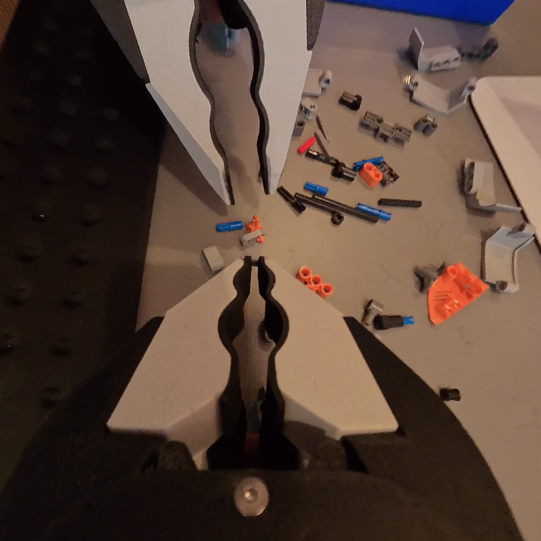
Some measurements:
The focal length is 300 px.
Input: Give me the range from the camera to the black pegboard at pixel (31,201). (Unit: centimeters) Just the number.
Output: 14.9
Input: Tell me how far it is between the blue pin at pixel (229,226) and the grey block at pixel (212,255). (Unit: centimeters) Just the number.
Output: 2.3
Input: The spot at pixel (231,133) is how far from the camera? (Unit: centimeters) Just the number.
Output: 21.4
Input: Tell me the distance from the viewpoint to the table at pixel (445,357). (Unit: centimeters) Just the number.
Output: 18.7
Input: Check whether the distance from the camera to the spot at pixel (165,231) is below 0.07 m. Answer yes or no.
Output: No
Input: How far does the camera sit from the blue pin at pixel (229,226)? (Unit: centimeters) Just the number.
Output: 18.4
